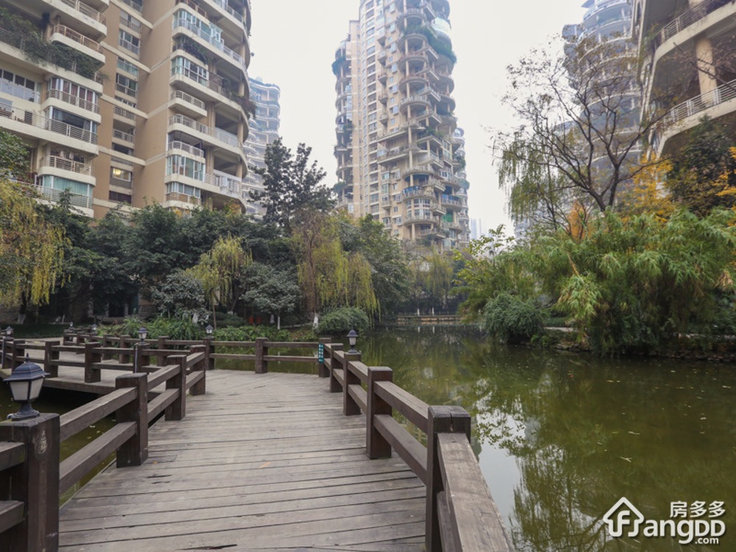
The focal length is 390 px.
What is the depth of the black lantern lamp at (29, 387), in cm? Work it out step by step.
Opposite edges: (27, 353), (12, 420)
Actual size ≈ 33.4 cm
Apparent size = √((27 - 12)² + (420 - 353)²) = 69 px
Depth = focal length × actual size / apparent size = 390 × 33.4 / 69 = 188.8 cm
